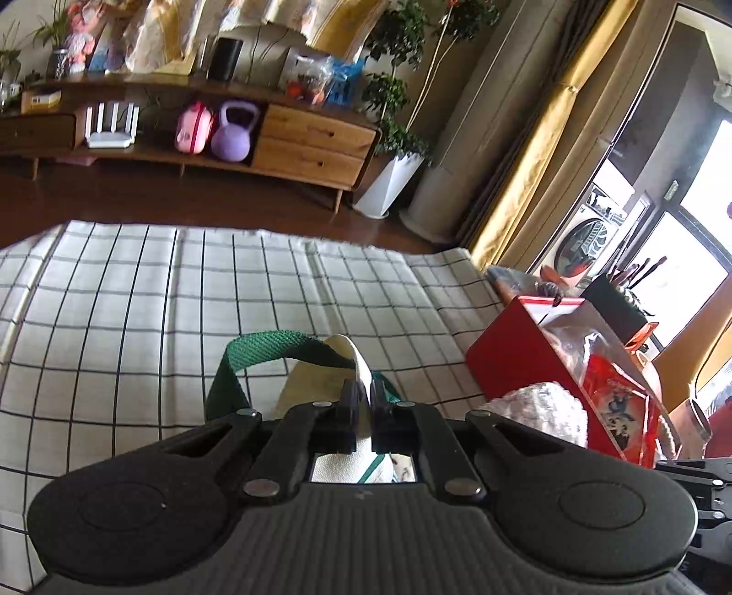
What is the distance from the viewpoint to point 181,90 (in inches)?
41.37

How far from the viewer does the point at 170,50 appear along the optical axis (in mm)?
1001

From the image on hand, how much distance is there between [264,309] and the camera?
347 mm

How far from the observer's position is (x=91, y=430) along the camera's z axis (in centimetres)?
18.2

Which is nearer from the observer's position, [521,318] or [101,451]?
[101,451]

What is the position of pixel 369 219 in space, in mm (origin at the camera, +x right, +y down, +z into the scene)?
(35, -440, 1754)

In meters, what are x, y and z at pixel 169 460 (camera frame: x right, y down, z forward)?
(-0.042, 0.034, 0.060)

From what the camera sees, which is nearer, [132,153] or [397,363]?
[397,363]

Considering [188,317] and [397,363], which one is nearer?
[188,317]

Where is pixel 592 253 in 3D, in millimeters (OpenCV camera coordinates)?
(1535, -338, 1904)

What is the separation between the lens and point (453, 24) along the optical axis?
45.34 inches

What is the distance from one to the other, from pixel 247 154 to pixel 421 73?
923mm

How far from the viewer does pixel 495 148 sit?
149.5cm

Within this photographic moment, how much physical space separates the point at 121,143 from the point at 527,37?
1926mm

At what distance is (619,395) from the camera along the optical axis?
30.7 cm

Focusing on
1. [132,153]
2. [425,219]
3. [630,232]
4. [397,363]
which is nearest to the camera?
[397,363]

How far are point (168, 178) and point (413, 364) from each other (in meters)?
1.516

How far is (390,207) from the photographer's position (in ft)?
6.309

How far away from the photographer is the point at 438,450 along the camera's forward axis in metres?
0.071

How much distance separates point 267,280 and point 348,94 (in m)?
1.540

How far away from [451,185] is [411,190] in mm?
310

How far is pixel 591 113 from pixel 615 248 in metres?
1.518

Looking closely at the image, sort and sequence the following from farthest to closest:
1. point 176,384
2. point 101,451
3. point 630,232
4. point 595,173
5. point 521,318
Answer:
point 630,232 → point 595,173 → point 521,318 → point 176,384 → point 101,451
